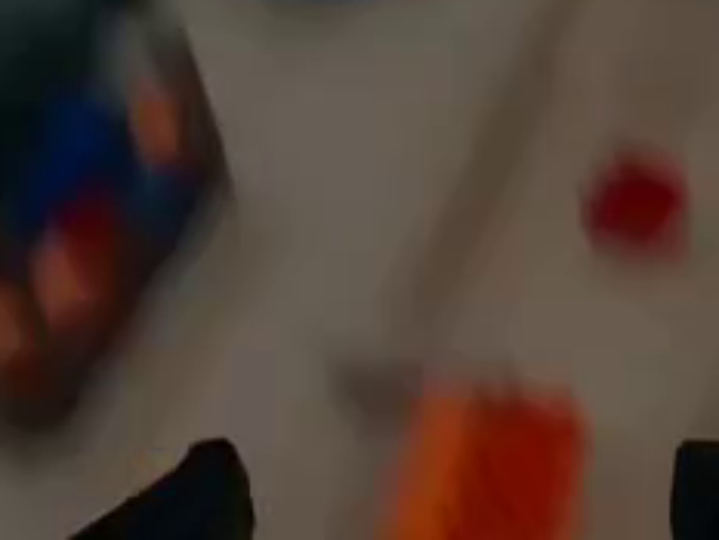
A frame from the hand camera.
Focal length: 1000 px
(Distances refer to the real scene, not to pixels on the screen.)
The direct distance between point column 115, row 220 and point column 97, row 538 works out to thirty-nine centimetres.
The camera depth at point column 115, row 220 is forty-five centimetres.
The z-distance from the camera to point column 569, row 384 is thirty-eight centimetres.
The estimated depth of point column 248, row 16 from the camera is fifty-seven centimetres.
Taking depth into account, point column 106, row 362 and point column 248, row 16 are twenty-three centimetres apart.
The depth of point column 325, row 498 is thirty-six centimetres.
The image puts point column 106, row 362 at a depth of forty-three centimetres.
